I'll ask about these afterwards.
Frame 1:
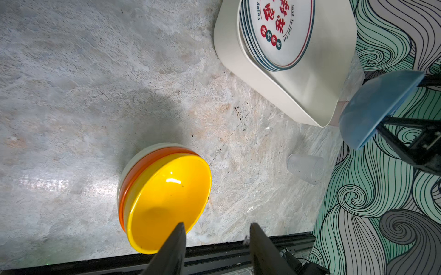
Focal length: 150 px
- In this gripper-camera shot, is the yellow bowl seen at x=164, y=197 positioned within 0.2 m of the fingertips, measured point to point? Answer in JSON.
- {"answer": true}
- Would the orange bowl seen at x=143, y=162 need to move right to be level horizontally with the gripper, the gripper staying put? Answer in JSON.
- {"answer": true}
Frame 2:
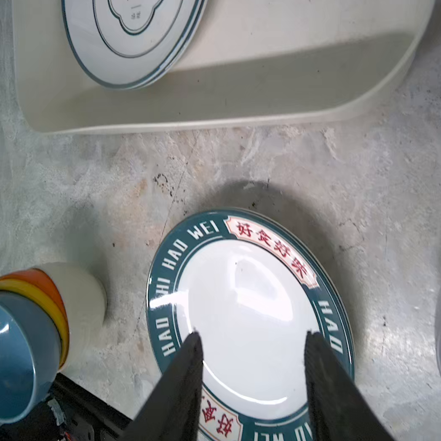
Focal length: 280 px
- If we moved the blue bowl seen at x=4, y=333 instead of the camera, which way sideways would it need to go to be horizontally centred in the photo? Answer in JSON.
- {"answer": "right"}
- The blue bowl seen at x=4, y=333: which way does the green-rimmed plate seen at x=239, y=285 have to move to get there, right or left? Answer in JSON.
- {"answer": "left"}
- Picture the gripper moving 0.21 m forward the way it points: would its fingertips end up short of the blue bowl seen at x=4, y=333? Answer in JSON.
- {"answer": false}
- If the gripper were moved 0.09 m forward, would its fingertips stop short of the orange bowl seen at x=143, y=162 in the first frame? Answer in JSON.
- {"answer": false}
